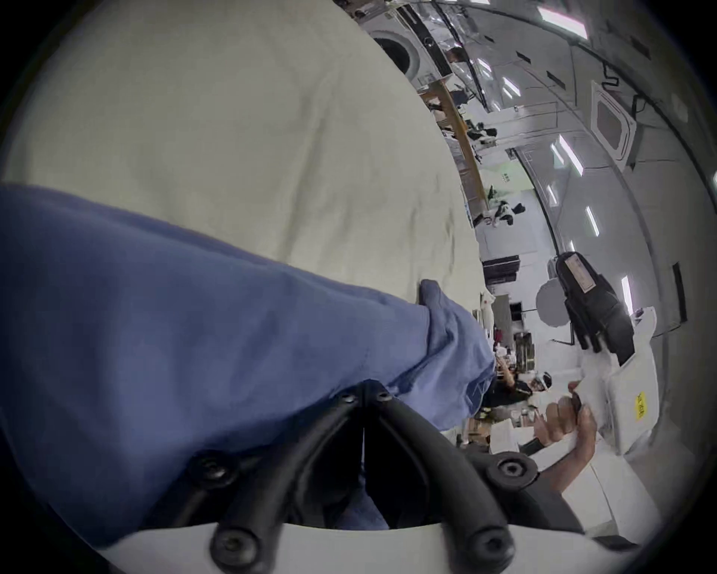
Which is at less depth: point (223,163) or point (411,211)?
Answer:
point (223,163)
Which sits further from the lens, point (517,155) or point (472,125)?
Answer:
point (517,155)
How far from the camera would you say point (393,186) is? A rough figure will do.
Answer:
approx. 19 cm
